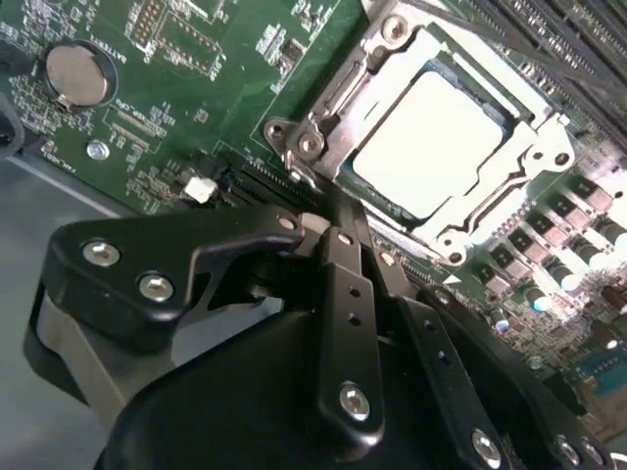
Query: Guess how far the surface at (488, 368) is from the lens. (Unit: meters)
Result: Approximately 0.096 meters
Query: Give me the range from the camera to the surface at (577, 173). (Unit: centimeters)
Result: Approximately 15.3 centimeters
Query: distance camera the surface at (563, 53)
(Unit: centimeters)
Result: Approximately 12.9 centimeters
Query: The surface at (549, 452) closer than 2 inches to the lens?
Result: No
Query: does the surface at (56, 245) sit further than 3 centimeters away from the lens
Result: Yes
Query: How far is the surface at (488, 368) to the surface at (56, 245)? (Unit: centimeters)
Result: Approximately 9.9 centimeters
